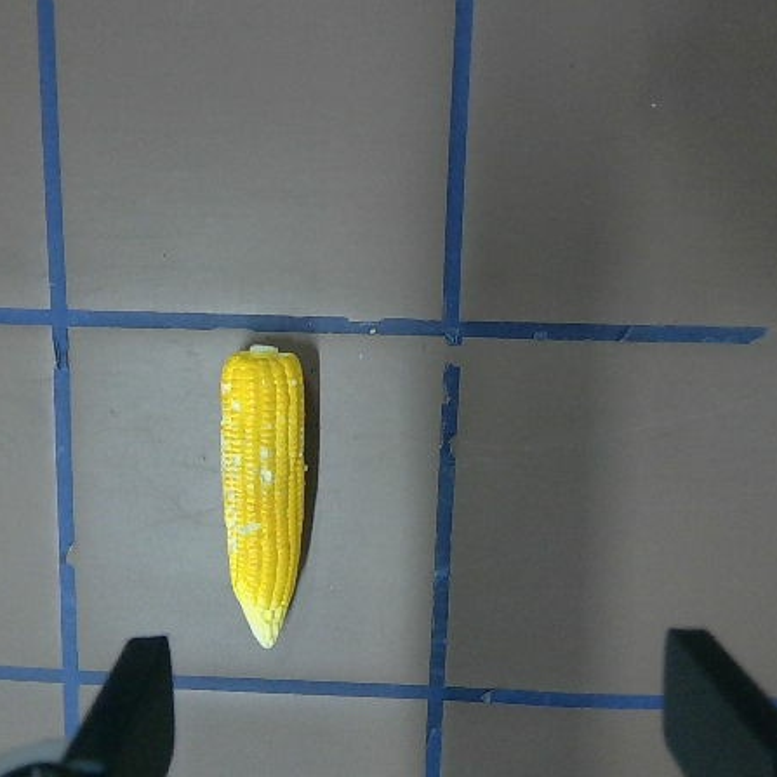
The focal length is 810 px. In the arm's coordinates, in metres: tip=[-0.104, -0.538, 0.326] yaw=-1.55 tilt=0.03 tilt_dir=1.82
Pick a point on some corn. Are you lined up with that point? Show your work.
Corn: at (261, 378)
Going straight down, the gripper lands at: (390, 392)
Error right in the image ≈ -0.071 m
Error up in the image ≈ 0.016 m
Image right, in the arm's axes = (cos(yaw), sin(yaw)) = (cos(-1.55), sin(-1.55)) = (0.021, -1.000)
Image up, in the arm's axes = (-sin(yaw), cos(yaw)) = (1.000, 0.021)
Move = error right × image right + error up × image up = -0.071 × (0.021, -1.000) + 0.016 × (1.000, 0.021) = (0.015, 0.071) m
New position = tip + move = (-0.104, -0.538) + (0.015, 0.071) = (-0.089, -0.467) m
Distance to move = √(0.015² + 0.071²) = 0.073 m
Lined up (within 0.02 m)? 0.073 ≥ 0.02, so no
